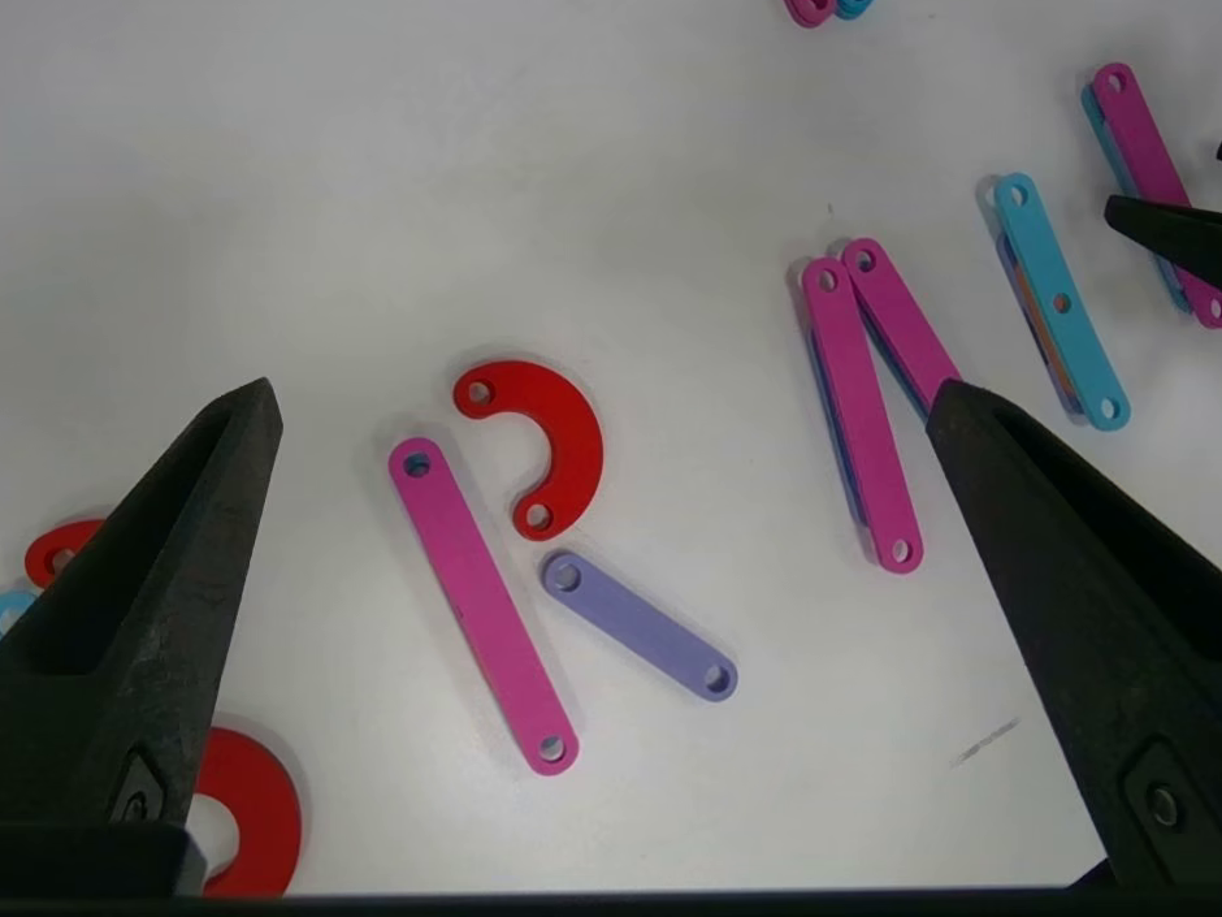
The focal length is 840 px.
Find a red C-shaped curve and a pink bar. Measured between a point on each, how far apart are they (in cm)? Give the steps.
Red C-shaped curve: at (505, 385), depth ~ 31.1 cm
Pink bar: at (424, 479), depth ~ 29.6 cm
Gap in the image plane ~ 4.4 cm
Depth gap = 31.1 - 29.6 = 1.5 cm
Total distance = sqrt(gap in the image plane**2 + depth gap**2) = sqrt(4.4**2 + 1.5**2) = 4.6 cm
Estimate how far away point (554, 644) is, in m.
0.313
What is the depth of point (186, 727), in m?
0.088
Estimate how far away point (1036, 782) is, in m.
0.352
